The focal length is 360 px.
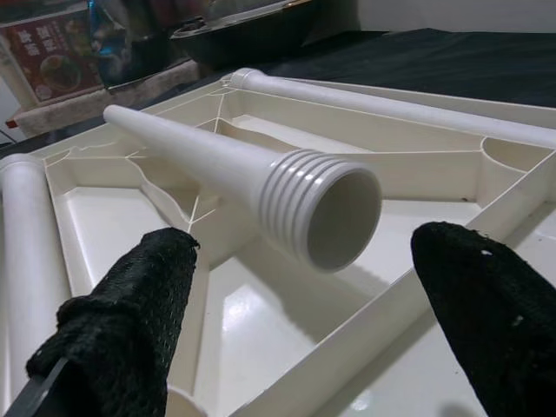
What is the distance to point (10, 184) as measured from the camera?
0.948 feet

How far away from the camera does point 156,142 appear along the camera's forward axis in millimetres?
239

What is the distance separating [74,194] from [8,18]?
79.4cm

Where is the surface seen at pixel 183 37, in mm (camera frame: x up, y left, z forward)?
(374, 214, 761)

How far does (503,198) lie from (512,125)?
0.259 ft

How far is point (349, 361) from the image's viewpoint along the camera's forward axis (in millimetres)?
123

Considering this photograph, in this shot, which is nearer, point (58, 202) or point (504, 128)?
point (504, 128)

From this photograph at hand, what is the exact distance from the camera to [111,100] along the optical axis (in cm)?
92.0

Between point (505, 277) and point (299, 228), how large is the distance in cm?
6.8

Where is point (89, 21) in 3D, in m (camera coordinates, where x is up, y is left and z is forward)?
(0.468, 0.478, 0.866)

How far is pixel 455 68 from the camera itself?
0.404 meters

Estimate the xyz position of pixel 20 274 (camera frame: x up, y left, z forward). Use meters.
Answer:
(-0.035, 0.138, 0.185)

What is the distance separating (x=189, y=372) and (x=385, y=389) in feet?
0.258

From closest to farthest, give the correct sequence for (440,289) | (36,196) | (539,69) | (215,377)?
(440,289) < (215,377) < (36,196) < (539,69)

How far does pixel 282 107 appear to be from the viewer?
1.232ft

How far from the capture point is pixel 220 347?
0.157 metres

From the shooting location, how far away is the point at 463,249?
0.250 feet

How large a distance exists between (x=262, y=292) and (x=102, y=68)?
94.3 cm

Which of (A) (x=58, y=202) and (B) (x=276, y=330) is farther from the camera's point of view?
(A) (x=58, y=202)

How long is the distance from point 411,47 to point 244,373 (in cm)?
54.7

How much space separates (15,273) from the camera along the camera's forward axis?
18.6cm

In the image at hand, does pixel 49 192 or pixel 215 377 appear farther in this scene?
pixel 49 192

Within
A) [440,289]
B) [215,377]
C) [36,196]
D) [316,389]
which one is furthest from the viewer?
[36,196]
